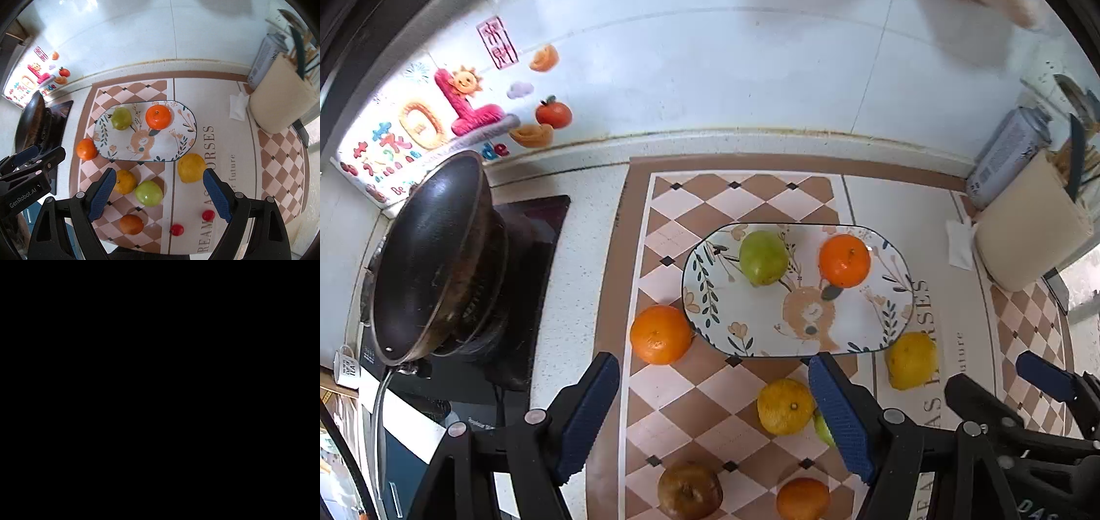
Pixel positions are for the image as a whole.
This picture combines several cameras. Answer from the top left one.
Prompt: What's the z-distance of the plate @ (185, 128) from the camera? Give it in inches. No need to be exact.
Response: That's 12 inches.

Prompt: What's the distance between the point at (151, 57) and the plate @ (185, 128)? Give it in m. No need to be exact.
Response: My estimate is 0.25 metres.

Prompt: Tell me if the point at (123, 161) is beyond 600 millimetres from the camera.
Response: No

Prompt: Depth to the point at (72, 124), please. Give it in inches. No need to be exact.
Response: Approximately 15 inches.

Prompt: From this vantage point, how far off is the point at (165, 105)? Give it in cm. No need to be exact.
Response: Approximately 32 centimetres.

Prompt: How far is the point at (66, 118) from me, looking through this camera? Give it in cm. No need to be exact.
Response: Estimated at 40 centimetres.

